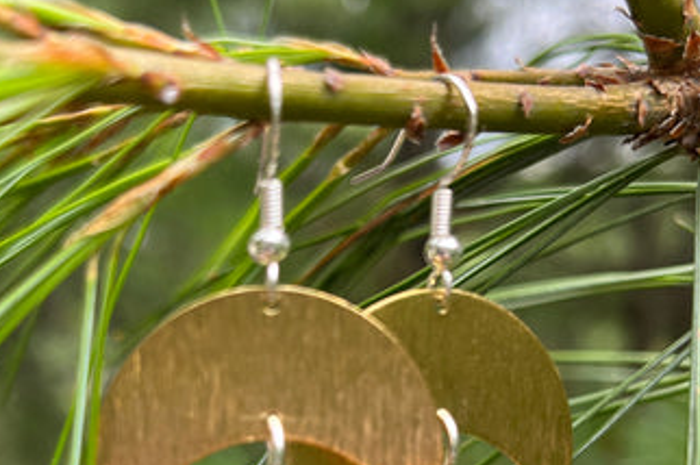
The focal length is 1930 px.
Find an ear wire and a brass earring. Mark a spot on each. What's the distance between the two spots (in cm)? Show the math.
Ear wire: at (270, 190), depth: about 16.0 cm
Brass earring: at (272, 407), depth: about 15.5 cm
Difference in the image plane: about 1.8 cm
Depth difference = 16.0 - 15.5 = 0.5 cm
Straight-line distance = sqrt(difference in the image plane^2 + depth difference^2) = sqrt(1.8^2 + 0.5^2) = 1.9 cm
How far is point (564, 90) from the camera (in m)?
0.16
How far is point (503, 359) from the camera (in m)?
0.17
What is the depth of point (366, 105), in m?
0.15
